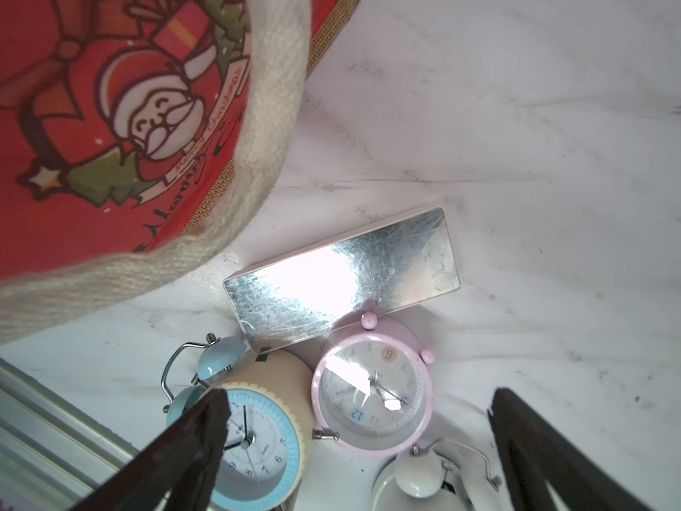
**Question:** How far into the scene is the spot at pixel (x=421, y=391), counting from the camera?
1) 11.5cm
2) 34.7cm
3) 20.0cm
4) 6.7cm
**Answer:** 3

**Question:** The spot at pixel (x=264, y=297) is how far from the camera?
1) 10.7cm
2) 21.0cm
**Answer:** 2

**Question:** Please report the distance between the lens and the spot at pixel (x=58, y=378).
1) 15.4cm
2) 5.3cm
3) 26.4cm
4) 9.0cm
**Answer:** 3

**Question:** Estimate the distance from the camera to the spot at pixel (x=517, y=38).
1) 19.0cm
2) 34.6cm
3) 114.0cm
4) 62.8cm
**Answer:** 1

